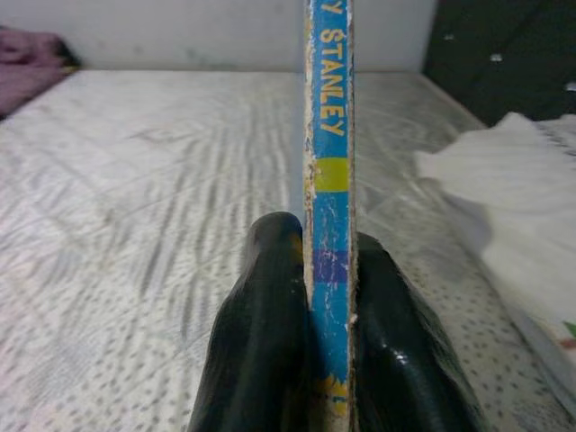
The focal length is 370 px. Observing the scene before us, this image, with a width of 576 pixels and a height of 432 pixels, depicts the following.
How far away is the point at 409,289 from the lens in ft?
0.229

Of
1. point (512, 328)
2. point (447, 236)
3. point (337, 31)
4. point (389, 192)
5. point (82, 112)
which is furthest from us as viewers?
point (82, 112)

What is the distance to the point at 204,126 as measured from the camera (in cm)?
94.3

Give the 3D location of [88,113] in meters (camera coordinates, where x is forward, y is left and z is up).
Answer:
(0.992, 0.550, 0.277)

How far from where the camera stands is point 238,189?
720 millimetres

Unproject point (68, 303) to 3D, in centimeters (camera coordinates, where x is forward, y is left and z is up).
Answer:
(49.1, 29.9, -11.9)

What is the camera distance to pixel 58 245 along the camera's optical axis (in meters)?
0.582

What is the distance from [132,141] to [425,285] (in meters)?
0.719

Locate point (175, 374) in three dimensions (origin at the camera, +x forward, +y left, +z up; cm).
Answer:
(41.7, 13.2, -18.2)

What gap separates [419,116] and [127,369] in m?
0.952

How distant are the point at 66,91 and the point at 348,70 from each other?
131.2 centimetres

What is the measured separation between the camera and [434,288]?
0.540 meters

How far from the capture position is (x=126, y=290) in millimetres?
511

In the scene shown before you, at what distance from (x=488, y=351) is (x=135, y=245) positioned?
0.529 m

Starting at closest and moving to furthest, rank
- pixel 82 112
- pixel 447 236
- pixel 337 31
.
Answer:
1. pixel 337 31
2. pixel 447 236
3. pixel 82 112

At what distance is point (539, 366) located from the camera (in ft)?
1.429

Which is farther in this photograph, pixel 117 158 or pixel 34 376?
pixel 117 158

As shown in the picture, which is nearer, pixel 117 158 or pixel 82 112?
pixel 117 158

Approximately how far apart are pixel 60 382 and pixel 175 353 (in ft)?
0.405

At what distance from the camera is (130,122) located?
95.1cm

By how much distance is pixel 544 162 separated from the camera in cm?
53.7

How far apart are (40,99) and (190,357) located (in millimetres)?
1013

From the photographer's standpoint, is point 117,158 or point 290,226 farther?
point 117,158
